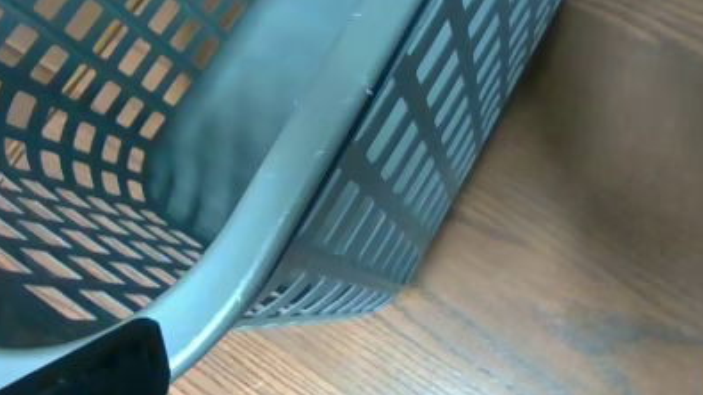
Q1. Lateral offset, tool tip to the grey basket at (205,20) in cm? Leave out the unit. Count right as positive.
A1. -17.8

Q2. The grey basket at (205,20): how far in front of the fingers, along the direction the hand points in cm? Leave out the unit.
A2. 36.8

